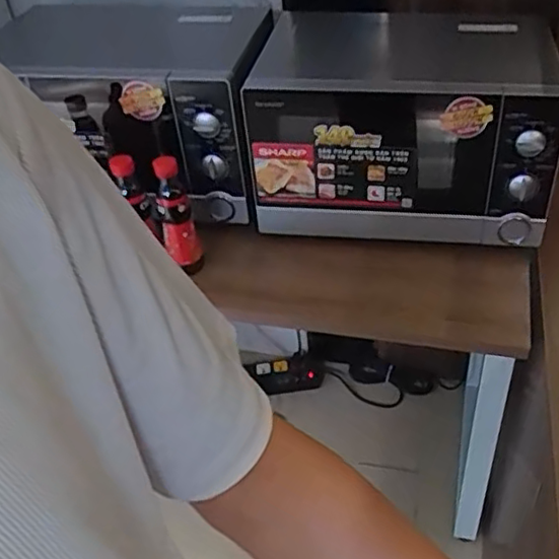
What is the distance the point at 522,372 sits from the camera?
3.546 feet

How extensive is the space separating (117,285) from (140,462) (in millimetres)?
88

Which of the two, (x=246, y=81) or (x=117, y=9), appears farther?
(x=117, y=9)

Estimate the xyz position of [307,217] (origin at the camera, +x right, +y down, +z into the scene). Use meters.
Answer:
(0.051, -0.107, 1.112)

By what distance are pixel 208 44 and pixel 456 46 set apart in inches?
18.88

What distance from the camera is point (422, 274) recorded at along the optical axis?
1.026m

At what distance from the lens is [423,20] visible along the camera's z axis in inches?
48.78

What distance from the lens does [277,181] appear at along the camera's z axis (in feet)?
3.529

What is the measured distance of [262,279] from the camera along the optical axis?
1.104 meters

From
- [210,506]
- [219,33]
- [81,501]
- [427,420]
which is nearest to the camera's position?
[81,501]

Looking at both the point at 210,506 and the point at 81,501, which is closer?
the point at 81,501

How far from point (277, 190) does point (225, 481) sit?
75.5cm

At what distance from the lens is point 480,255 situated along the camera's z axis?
1081mm

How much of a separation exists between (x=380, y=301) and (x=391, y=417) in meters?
0.976

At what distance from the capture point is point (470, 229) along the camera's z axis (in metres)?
1.057

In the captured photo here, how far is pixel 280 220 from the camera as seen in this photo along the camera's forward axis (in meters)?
1.125

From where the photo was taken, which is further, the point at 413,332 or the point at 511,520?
the point at 511,520

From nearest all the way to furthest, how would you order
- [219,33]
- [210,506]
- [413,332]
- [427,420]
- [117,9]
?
[210,506], [413,332], [219,33], [117,9], [427,420]

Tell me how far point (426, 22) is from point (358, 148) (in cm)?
40.2

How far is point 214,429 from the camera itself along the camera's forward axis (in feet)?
1.190

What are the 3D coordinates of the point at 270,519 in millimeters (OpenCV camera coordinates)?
(-5, 150, 395)

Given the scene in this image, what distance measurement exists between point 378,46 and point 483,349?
2.180 ft

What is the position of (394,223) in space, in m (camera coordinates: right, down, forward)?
(0.199, -0.096, 1.092)
